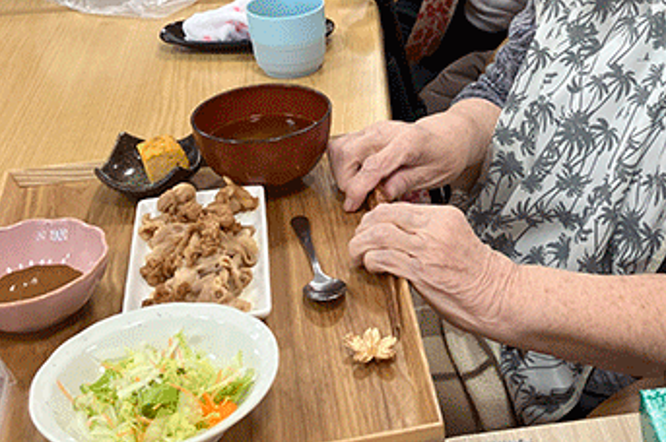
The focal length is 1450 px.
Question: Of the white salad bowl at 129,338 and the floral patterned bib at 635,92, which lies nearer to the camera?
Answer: The white salad bowl

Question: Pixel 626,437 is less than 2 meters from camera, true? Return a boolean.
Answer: True

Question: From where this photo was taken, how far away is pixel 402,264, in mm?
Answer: About 1059 millimeters

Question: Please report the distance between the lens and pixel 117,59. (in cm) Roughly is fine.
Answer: About 141 centimeters

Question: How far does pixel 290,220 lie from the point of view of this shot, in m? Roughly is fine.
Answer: About 1.11 meters

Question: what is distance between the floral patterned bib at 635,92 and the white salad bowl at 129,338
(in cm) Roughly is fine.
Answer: About 49 centimeters

